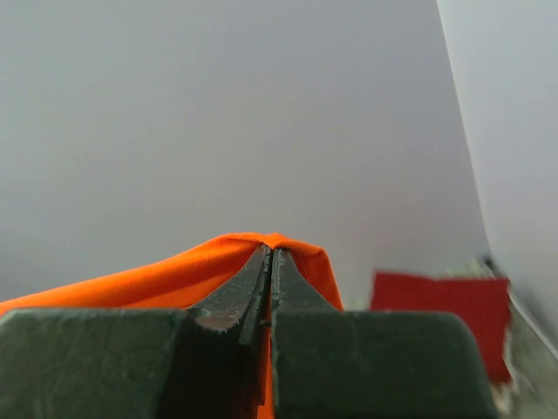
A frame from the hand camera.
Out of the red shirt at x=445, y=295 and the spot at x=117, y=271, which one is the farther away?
The spot at x=117, y=271.
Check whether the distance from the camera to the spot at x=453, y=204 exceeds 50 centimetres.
Yes.
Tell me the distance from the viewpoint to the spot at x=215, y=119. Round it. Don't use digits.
Sixty-six centimetres.
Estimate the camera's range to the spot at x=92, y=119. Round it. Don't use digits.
Sixty-six centimetres.
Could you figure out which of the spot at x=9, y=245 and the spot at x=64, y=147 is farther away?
The spot at x=9, y=245.
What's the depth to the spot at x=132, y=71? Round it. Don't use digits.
Sixty-two centimetres.
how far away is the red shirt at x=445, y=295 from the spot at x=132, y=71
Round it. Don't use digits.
Seventy-one centimetres.
